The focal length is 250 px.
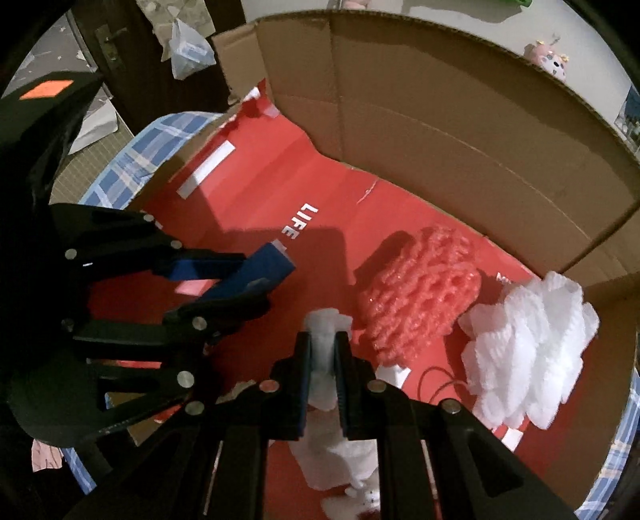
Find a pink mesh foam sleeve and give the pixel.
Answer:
(416,296)

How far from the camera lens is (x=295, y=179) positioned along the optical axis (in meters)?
0.20

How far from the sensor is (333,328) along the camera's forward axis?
11.8 cm

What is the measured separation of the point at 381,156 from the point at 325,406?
0.17 meters

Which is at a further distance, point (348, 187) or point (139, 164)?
point (139, 164)

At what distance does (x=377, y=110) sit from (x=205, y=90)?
4.213ft

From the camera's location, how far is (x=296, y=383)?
79mm

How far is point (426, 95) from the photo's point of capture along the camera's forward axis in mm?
102

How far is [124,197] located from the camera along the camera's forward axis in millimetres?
233

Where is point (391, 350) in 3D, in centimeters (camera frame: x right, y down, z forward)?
(3.4, 3.5, 11.2)

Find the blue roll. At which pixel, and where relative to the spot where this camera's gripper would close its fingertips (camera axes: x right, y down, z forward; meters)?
[263,265], offset (-0.034, -0.043, 0.010)

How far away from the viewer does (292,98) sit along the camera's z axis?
159 mm

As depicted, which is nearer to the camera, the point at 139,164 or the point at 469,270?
the point at 469,270

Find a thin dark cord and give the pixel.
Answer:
(431, 369)

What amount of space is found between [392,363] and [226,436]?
0.09 meters

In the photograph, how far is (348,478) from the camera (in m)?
0.10

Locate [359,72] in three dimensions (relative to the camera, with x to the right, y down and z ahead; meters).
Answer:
(0.024, -0.128, 0.112)

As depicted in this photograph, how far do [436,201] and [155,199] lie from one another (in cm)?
21.1

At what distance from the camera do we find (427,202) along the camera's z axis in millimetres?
177

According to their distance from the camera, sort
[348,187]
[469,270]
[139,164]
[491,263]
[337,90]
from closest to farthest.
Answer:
[469,270], [337,90], [491,263], [348,187], [139,164]
